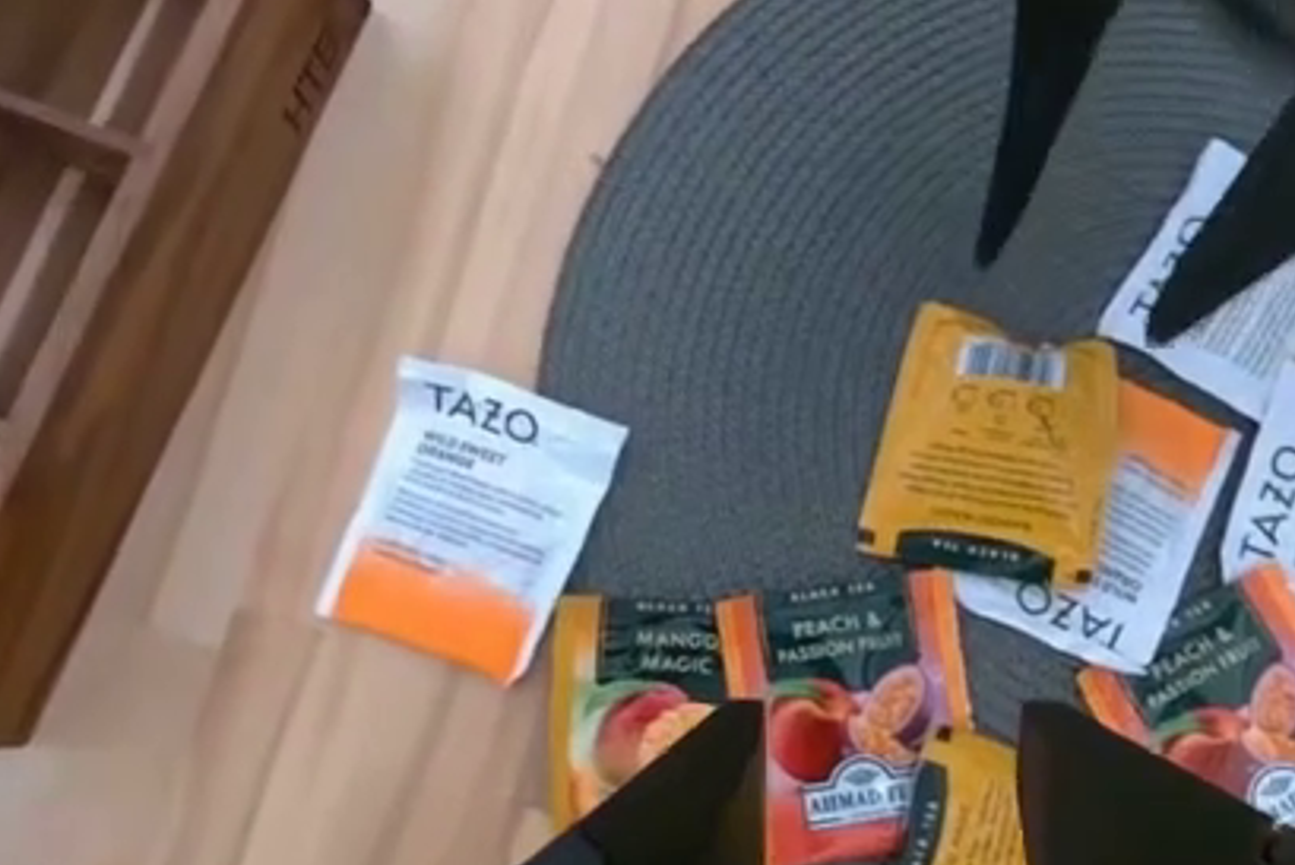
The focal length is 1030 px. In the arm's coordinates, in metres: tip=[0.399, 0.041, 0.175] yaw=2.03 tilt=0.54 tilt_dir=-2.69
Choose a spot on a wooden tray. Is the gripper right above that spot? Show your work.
Wooden tray: at (45, 188)
Spot straight below the gripper: (839, 766)
Gap right in the image ≈ -0.226 m
Gap up in the image ≈ 0.162 m
Image right, in the arm's axes = (cos(yaw), sin(yaw)) = (cos(2.03), sin(2.03)) = (-0.443, 0.896)
Image up, in the arm's axes = (-sin(yaw), cos(yaw)) = (-0.896, -0.443)
Move = gap right · image right + gap up · image up = -0.226 · (-0.443, 0.896) + 0.162 · (-0.896, -0.443) = (-0.045, -0.274) m
New position = tip + move = (0.399, 0.041) + (-0.045, -0.274) = (0.354, -0.233) m
Length of the move = √((-0.045)² + (-0.274)²) = 0.278 m
Lined up (within 0.02 m)? 0.278 ≥ 0.02, so no
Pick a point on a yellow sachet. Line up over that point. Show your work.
Yellow sachet: at (989, 489)
Spot straight below the gripper: (839, 766)
Gap right in the image ≈ 0.042 m
Gap up in the image ≈ 0.074 m
Image right, in the arm's axes = (cos(yaw), sin(yaw)) = (cos(2.03), sin(2.03)) = (-0.443, 0.896)
Image up, in the arm's axes = (-sin(yaw), cos(yaw)) = (-0.896, -0.443)
Move = gap right · image right + gap up · image up = 0.042 · (-0.443, 0.896) + 0.074 · (-0.896, -0.443) = (-0.085, 0.005) m
New position = tip + move = (0.399, 0.041) + (-0.085, 0.005) = (0.314, 0.046) m
Length of the move = √((-0.085)² + 0.005²) = 0.085 m
Already lined up (within 0.02 m)? 0.085 ≥ 0.02, so no
